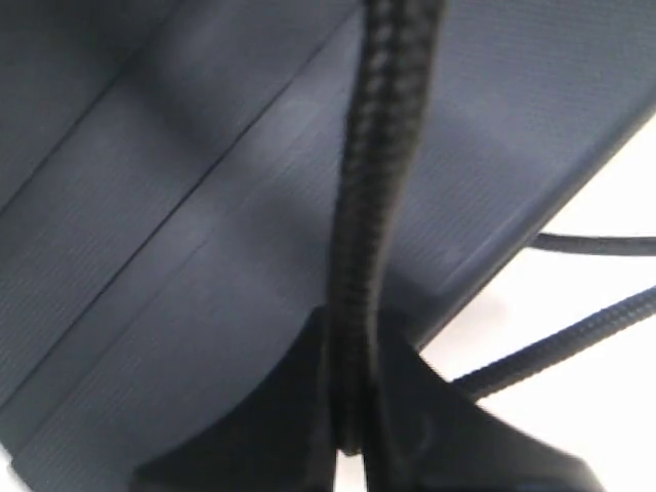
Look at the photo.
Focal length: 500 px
Query: What is the distance between the camera and the surface at column 193, row 60? Reply in plain English.
Result: Roughly 14.1cm from the viewpoint.
Query: the depth at the surface at column 162, row 226? Reply in plain English.
Result: Around 14.6cm.
Query: How far is the surface at column 192, row 393 beyond the surface at column 616, row 40 as seen from the camera? Reply in plain English.
Result: By about 2.6cm.
Query: How far does the surface at column 485, row 352 lie from the point of view of this shot? Reply in plain English.
Result: It's 18.8cm away.
